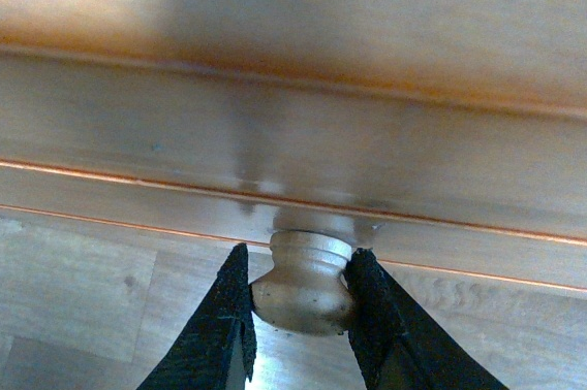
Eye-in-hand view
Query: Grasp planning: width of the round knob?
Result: ~1.8 cm
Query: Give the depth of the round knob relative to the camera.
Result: ~8.2 cm
